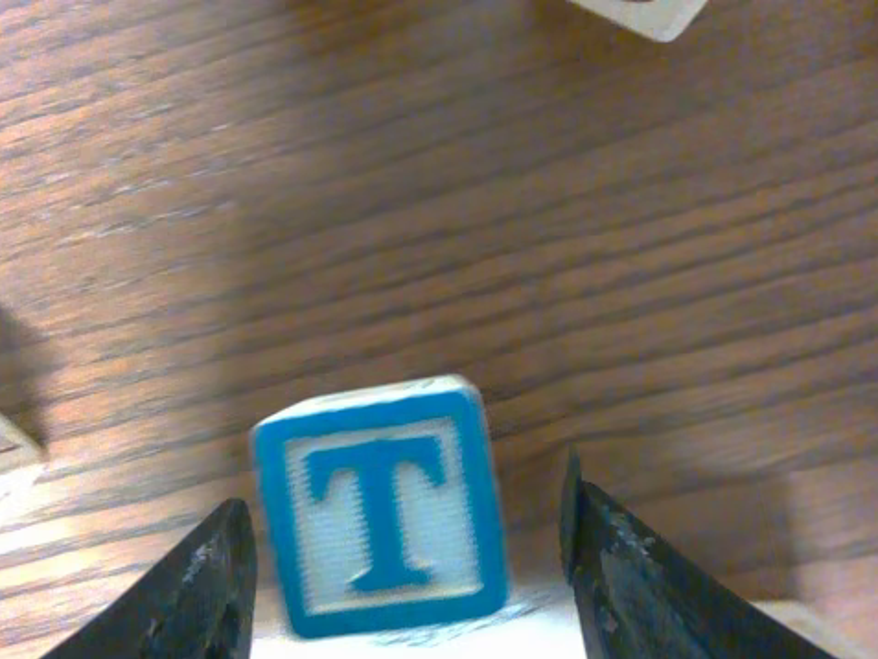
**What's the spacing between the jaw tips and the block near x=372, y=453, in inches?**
1.0 inches

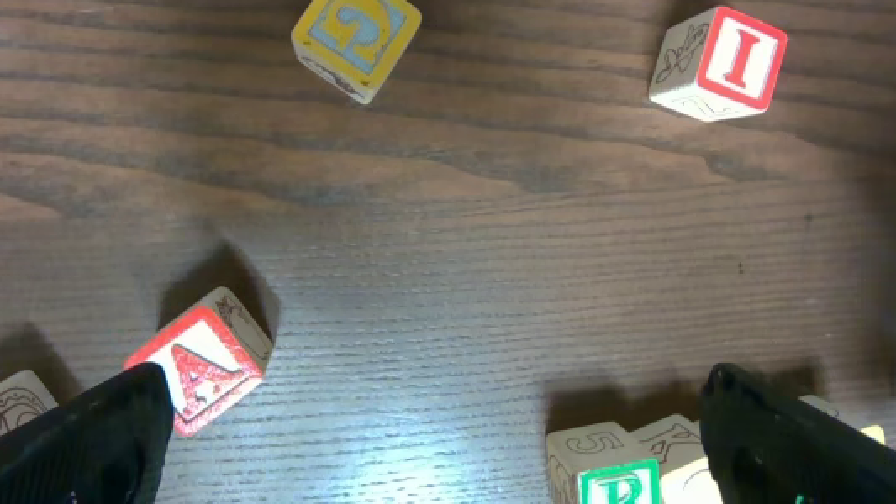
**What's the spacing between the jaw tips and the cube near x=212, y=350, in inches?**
3.6 inches

